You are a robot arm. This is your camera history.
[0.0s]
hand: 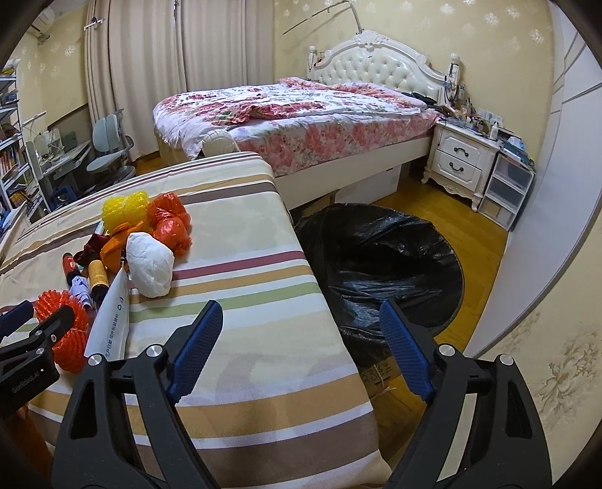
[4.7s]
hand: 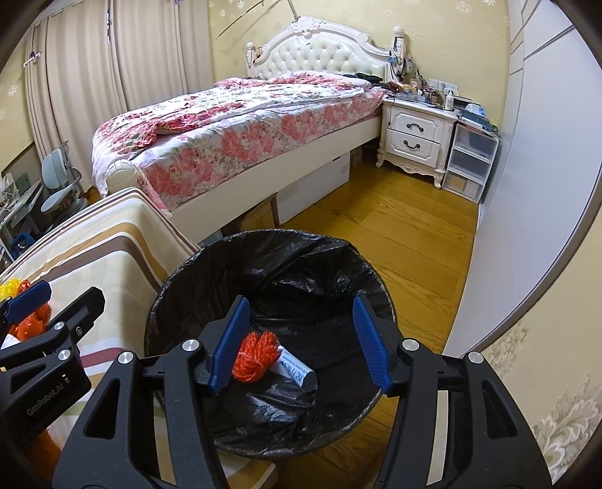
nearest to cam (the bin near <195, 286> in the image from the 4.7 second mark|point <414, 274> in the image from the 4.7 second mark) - The bin near <195, 286> in the image from the 4.7 second mark.
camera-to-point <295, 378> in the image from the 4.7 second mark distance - 24.0 cm.
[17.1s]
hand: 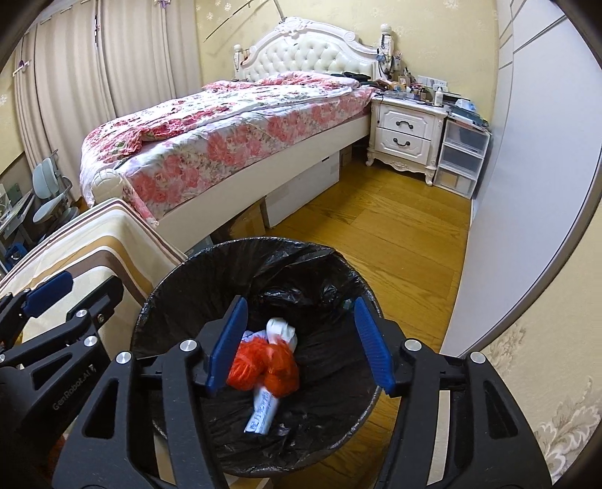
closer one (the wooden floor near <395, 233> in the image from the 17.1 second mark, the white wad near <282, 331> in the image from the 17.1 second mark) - The white wad.
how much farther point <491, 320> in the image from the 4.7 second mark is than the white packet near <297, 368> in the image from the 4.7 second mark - 13.4 cm.
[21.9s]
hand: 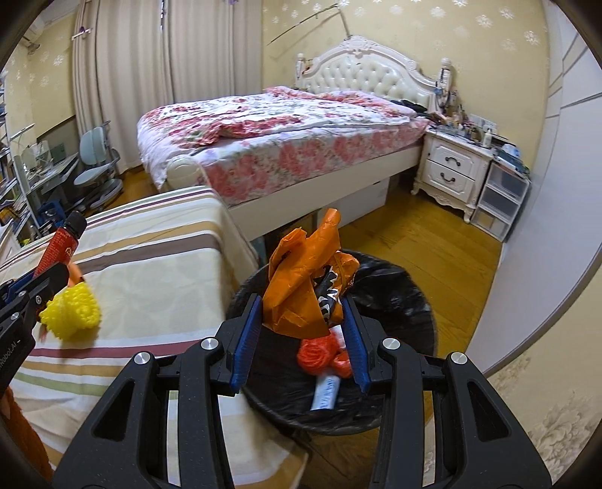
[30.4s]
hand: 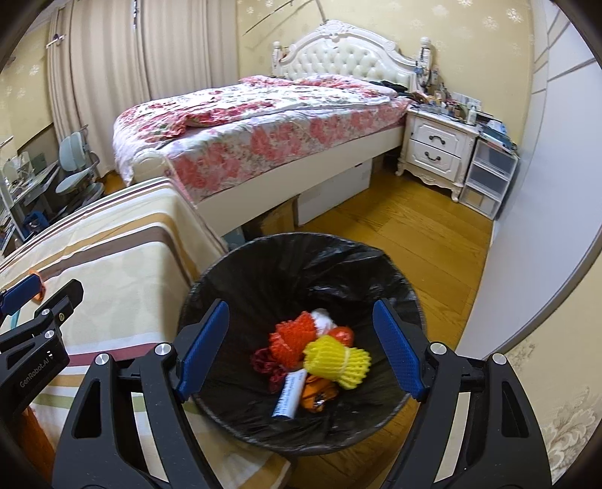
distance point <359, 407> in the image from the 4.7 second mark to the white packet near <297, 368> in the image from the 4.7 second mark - 10.7 cm.
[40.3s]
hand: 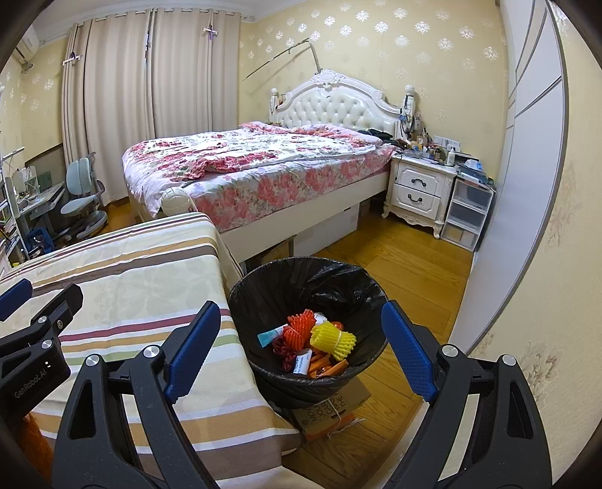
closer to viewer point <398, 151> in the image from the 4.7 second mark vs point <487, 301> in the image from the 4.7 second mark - Point <487, 301> in the image from the 4.7 second mark.
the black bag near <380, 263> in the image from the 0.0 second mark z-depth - 40.3 cm.
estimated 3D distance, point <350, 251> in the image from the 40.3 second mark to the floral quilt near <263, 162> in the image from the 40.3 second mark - 82.2 cm.
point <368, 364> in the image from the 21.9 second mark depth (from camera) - 6.9 cm.
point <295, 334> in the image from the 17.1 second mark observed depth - 29.2 cm.
